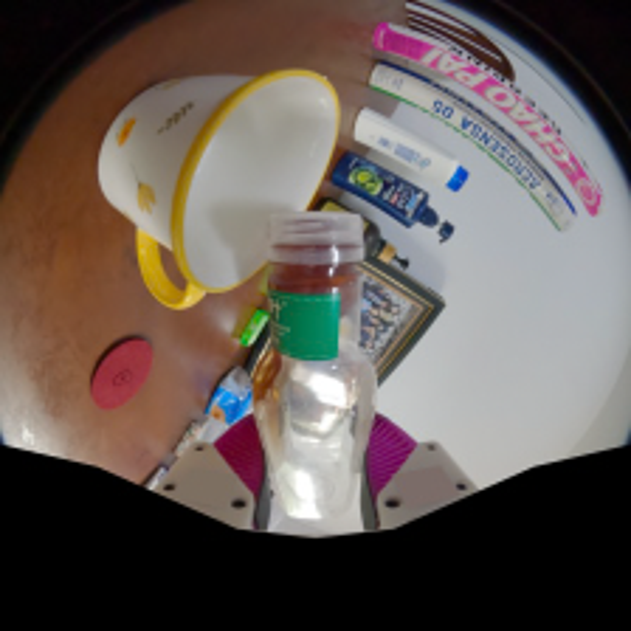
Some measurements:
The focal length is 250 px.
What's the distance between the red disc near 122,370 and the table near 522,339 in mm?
856 millimeters
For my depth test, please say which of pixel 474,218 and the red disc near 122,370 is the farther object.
pixel 474,218
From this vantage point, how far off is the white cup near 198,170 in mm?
50 millimeters
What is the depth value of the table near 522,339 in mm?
522 millimeters
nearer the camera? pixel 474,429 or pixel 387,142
pixel 387,142
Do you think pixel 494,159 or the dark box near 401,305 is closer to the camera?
pixel 494,159
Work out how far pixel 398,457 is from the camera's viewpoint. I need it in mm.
88 millimeters
